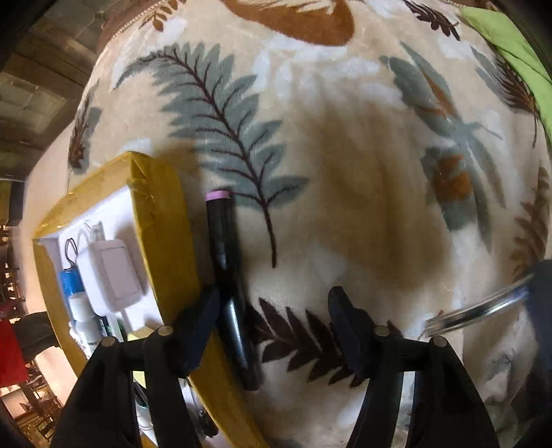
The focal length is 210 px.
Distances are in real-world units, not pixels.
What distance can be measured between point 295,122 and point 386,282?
0.360 ft

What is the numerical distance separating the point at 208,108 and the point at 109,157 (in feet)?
0.321

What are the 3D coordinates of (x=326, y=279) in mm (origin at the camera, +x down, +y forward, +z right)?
(28, 121, 31)

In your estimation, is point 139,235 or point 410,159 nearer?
point 139,235

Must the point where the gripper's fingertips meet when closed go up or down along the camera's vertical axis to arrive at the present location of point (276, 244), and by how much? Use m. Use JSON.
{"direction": "up", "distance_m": 0.028}

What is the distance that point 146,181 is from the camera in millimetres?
91

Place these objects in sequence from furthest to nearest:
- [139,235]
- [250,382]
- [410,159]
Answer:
1. [250,382]
2. [410,159]
3. [139,235]

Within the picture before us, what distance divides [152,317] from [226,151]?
131 millimetres

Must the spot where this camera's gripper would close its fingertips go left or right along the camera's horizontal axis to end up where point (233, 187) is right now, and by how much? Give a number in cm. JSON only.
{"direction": "left", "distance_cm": 2.4}

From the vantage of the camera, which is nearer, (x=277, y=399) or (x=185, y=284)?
(x=185, y=284)

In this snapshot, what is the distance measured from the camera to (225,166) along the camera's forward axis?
12.5cm

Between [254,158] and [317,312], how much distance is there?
0.336 feet

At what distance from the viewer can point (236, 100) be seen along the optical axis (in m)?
0.118

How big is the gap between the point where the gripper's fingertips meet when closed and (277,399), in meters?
0.099

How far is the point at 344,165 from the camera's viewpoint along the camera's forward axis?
112 mm

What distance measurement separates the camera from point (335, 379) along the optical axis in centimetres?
12.4

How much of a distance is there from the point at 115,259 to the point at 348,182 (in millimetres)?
159

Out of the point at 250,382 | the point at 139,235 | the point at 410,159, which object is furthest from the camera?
the point at 250,382

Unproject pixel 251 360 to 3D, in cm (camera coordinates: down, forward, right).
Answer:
(8.5, 12.3, -1.5)

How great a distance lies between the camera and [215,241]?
117mm

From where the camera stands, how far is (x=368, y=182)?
0.110m

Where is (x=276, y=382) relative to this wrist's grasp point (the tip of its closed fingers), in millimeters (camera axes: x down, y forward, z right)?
(79, 1, 2)

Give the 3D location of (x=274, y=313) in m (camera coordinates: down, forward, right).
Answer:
(0.052, 0.128, 0.000)

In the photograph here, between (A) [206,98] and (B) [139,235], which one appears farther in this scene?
(A) [206,98]

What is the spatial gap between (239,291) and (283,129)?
0.329 feet

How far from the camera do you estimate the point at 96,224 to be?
0.448ft

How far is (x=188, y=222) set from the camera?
0.121 meters
